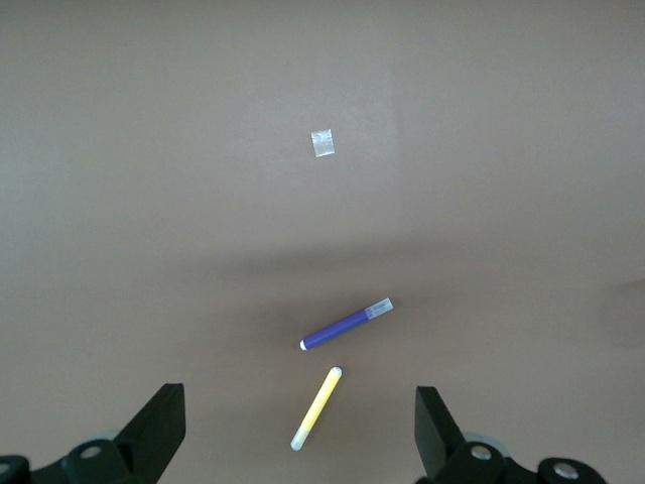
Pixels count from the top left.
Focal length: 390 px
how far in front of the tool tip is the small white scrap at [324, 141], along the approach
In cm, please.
33.3 centimetres
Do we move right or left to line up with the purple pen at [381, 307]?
right
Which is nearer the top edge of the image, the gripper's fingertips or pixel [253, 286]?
pixel [253, 286]
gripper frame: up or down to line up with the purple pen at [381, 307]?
down
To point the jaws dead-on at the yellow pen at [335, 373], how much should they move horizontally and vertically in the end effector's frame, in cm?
2.2 centimetres right, 13.9 centimetres down
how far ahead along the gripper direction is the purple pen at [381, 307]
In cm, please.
34.7 centimetres
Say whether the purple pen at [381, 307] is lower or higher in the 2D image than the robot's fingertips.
higher
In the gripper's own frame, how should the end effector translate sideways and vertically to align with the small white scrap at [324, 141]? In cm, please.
0.8 centimetres right, 16.3 centimetres up
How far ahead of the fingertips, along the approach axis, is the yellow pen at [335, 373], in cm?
34.7 centimetres
